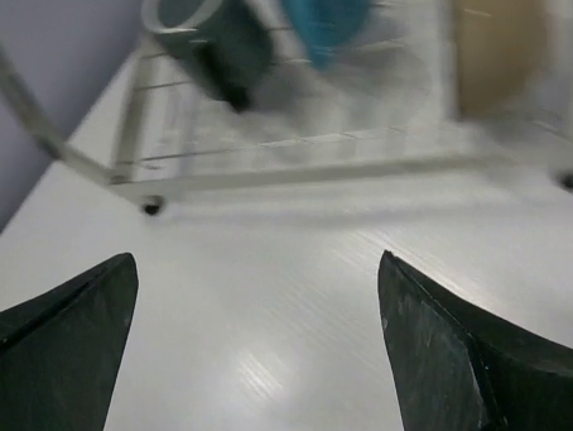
Prompt: Say which is nearer to the lens: the spot at pixel x=515, y=223 or the spot at pixel x=245, y=311.
Response: The spot at pixel x=515, y=223

Prompt: Say which is nearer to the lens: the spot at pixel x=87, y=233 or the spot at pixel x=270, y=312.
Response: The spot at pixel x=270, y=312

Prompt: Say which is nearer to the lens: the spot at pixel x=443, y=340 or the spot at pixel x=557, y=124.
Response: The spot at pixel x=443, y=340

Prompt: The spot at pixel x=415, y=262 is how far from the camera?
Response: 15.4 in

Prompt: Tell me how far into the scene the dish rack located at x=364, y=171 sits, measured from the camera.
Response: 15.6 in

